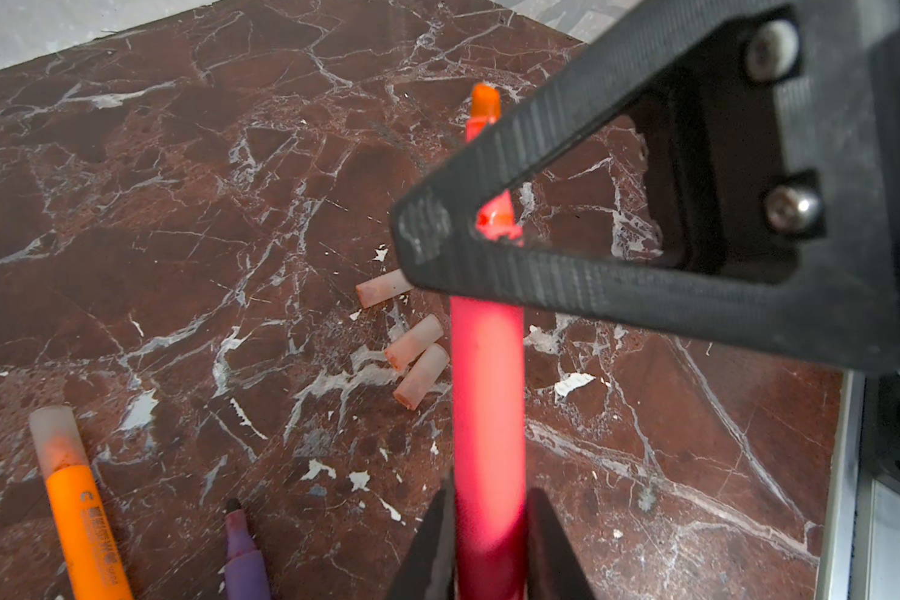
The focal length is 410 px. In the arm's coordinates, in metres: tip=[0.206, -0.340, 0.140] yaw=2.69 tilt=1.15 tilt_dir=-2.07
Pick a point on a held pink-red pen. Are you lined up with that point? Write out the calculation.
Held pink-red pen: pixel (488, 396)
Going straight down, the gripper lands at: (488, 515)
Offset right in the picture ≈ -0.003 m
Offset up in the picture ≈ 0.015 m
Picture right, in the arm's axes = (cos(yaw), sin(yaw)) = (cos(2.69), sin(2.69)) = (-0.900, 0.436)
Picture up, in the arm's axes = (-sin(yaw), cos(yaw)) = (-0.436, -0.900)
Move = offset right × picture right + offset up × picture up = -0.003 × (-0.900, 0.436) + 0.015 × (-0.436, -0.900) = (-0.004, -0.015) m
Goal = tip + move = (0.206, -0.340) + (-0.004, -0.015) = (0.202, -0.355) m
Distance to move = √((-0.004)² + (-0.015)²) = 0.016 m
Lined up (within 0.02 m)? 0.016 < 0.02, so yes
